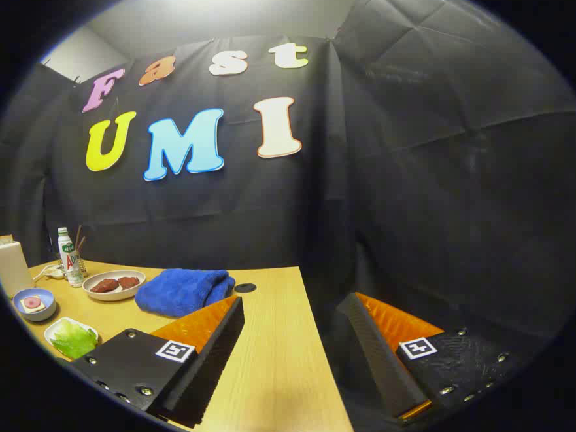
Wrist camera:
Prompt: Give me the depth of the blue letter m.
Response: It's 70 cm away.

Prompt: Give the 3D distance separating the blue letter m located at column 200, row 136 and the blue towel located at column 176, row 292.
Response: Approximately 64 cm.

